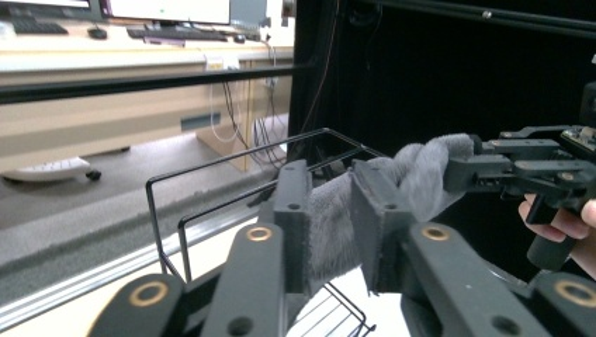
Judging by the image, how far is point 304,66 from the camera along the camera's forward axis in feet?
4.533

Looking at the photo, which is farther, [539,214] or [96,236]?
[96,236]

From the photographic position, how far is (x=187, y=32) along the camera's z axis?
4.860 ft

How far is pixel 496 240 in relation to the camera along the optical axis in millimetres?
1161

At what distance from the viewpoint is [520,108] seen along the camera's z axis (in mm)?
1030

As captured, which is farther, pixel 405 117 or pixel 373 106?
pixel 373 106

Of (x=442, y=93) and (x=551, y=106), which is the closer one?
(x=551, y=106)

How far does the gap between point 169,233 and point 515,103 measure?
1.461 metres

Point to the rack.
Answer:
(232, 157)

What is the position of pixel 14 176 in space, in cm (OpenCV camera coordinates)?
(-135.3, 3.6, 144.5)

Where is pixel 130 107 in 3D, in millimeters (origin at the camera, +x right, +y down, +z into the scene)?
(-712, -260, 1283)

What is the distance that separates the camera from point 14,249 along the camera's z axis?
1.192 metres

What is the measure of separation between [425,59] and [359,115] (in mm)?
432

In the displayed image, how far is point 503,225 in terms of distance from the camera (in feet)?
3.695

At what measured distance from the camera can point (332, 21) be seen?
4.325 feet

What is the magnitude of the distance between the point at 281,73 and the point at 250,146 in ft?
2.027

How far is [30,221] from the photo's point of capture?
51.92 inches

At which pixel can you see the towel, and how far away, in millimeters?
(423, 169), 184 millimeters

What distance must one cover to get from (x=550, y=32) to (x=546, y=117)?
25.8cm
